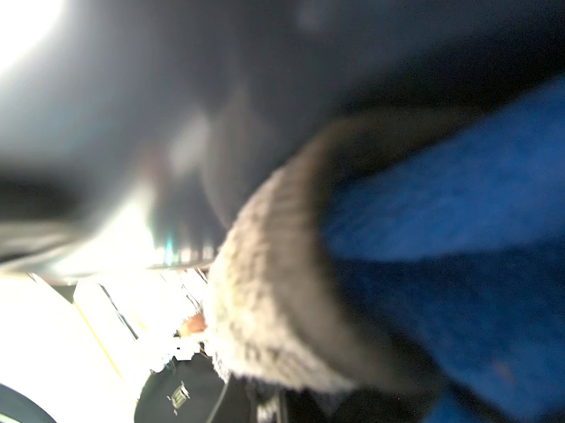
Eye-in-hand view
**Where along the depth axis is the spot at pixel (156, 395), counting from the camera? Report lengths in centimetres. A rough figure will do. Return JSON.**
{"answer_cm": 82}

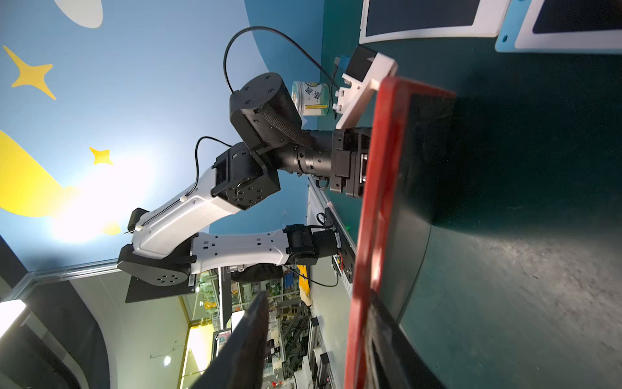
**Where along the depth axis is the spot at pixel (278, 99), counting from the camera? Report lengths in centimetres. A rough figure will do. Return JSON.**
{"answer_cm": 22}

